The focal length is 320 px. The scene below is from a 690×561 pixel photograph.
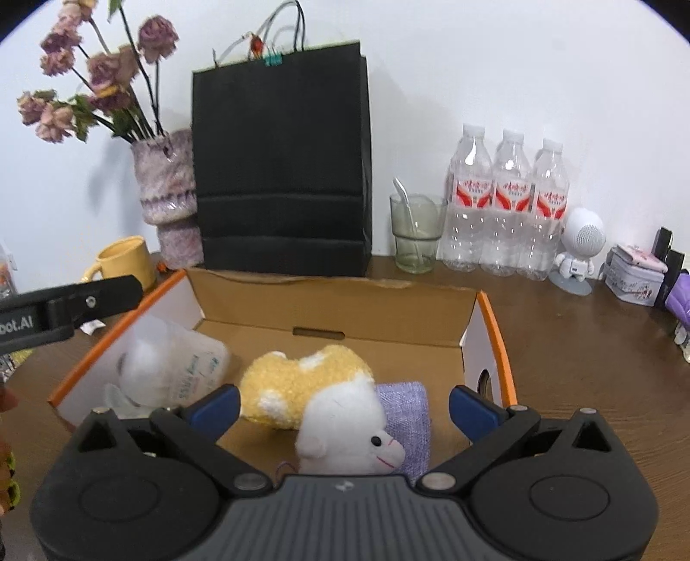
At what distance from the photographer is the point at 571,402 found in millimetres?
253

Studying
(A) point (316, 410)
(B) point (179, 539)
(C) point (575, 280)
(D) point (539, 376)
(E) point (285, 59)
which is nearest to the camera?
(B) point (179, 539)

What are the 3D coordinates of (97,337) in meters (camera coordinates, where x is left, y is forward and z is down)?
(0.360, 0.353, 0.039)

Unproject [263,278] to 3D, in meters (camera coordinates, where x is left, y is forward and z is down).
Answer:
(0.090, 0.329, -0.034)

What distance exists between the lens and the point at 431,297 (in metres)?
0.302

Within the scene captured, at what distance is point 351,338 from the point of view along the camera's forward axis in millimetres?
347

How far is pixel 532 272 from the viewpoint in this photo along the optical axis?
0.470 m

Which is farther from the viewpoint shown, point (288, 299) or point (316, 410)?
point (288, 299)

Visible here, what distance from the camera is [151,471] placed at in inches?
2.03

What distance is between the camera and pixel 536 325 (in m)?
0.362

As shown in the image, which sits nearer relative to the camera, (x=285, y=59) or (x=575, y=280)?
(x=285, y=59)

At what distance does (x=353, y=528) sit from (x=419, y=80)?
1.696ft

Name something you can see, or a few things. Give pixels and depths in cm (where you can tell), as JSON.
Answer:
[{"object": "white plush animal", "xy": [345, 426], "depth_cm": 17.8}, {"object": "printed tin", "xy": [634, 281]}, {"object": "cardboard box", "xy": [327, 310], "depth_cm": 33.4}, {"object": "black paper bag", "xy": [281, 173], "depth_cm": 39.0}, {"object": "drinking glass", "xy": [417, 234]}, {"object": "tub", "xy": [173, 367], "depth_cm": 20.9}]

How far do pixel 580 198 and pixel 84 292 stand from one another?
625 mm

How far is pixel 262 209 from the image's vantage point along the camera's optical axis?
42.0cm

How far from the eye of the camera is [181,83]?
1.382 feet

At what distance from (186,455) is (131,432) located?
2.4 centimetres

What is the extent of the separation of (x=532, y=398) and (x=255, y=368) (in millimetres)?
253
